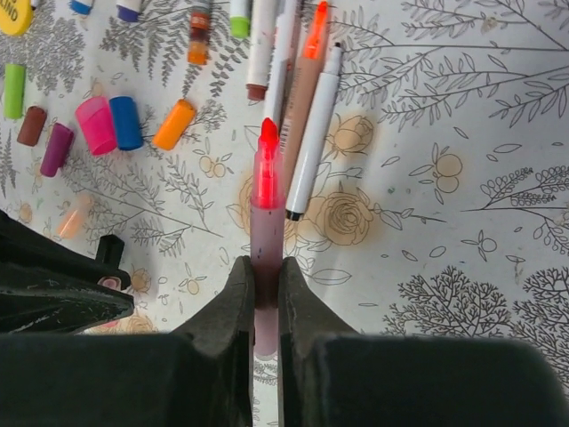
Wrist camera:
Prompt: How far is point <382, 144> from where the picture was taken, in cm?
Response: 17.7 cm

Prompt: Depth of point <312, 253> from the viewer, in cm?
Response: 19.8 cm

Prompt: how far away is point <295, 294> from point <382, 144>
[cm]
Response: 10.0 cm

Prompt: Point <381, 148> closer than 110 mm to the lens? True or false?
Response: false

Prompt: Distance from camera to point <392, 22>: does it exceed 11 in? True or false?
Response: false

